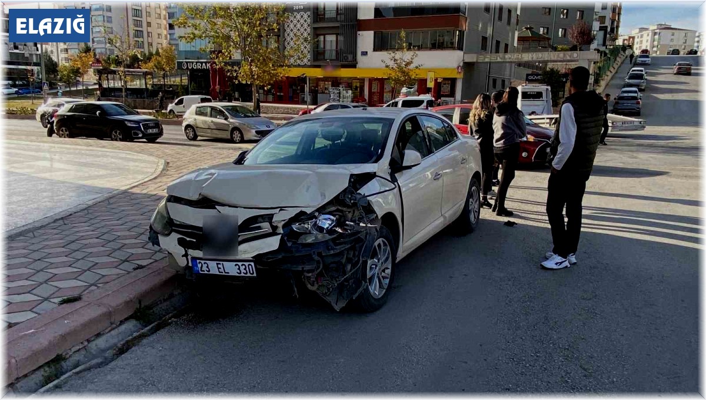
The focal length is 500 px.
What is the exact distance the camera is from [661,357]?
3.47m

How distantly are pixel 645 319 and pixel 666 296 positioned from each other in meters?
0.67

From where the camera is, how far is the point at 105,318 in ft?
12.9

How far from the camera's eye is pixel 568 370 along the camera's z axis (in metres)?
3.32

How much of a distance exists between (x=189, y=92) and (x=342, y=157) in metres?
49.3

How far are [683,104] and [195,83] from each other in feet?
144

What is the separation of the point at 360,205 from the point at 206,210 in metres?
1.20

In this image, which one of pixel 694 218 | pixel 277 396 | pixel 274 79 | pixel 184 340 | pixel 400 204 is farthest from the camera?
pixel 274 79

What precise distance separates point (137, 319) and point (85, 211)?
377 cm

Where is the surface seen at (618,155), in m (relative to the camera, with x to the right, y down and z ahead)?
(7.75, -1.29, 14.72)

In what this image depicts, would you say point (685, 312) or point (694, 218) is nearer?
point (685, 312)

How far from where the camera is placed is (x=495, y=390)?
10.2 ft

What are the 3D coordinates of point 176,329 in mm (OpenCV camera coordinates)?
(-1419, 1034, 4051)

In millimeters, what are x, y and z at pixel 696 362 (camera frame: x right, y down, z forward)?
(2330, 1098, 3426)

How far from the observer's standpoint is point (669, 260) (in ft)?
18.1

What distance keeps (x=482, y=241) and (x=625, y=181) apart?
592cm

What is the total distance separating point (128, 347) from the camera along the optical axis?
3750 mm

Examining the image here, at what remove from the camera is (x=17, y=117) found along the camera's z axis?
105 ft

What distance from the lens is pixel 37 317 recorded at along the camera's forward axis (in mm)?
3809

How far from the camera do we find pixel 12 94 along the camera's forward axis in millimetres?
63875

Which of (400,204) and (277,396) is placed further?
(400,204)

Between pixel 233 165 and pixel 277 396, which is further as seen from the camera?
pixel 233 165

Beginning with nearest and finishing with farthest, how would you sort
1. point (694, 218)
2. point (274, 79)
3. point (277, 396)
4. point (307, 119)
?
point (277, 396), point (307, 119), point (694, 218), point (274, 79)
